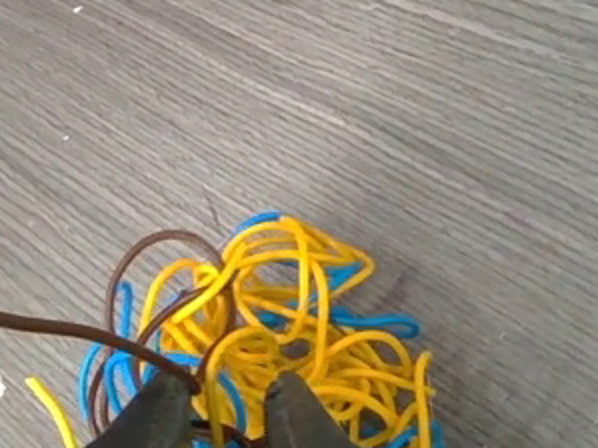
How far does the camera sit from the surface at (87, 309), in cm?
26.2cm

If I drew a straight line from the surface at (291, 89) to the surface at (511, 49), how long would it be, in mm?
61mm

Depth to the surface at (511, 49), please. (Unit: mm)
222mm

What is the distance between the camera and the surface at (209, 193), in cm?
25.2cm

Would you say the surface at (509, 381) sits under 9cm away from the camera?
No

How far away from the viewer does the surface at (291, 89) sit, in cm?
24.8cm

